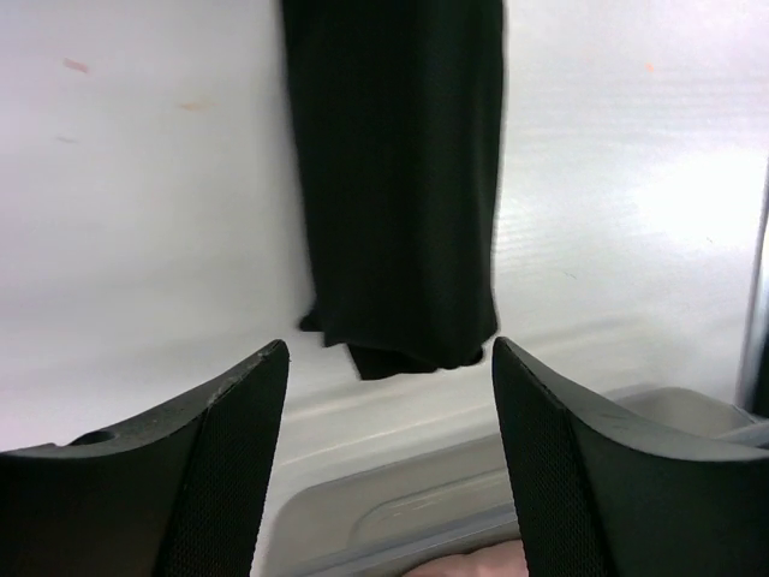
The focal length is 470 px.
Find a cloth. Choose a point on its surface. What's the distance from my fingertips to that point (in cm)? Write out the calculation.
Where the fingertips would meet: pixel (385, 349), depth ≈ 14.9 cm
Cloth: pixel (393, 81), depth ≈ 19.4 cm
Ahead = object depth − fingertip depth = 19.4 − 14.9 = 4.5 cm
Right of the fingertips ≈ 0.3 cm
Down from the fingertips ≈ -10.5 cm
Distance = √(ahead² + right² + down²) = √(4.5² + 0.3² + (-10.5)²) = 11.4 cm
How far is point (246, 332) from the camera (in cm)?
22.8
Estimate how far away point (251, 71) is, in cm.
19.6
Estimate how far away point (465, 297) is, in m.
0.22
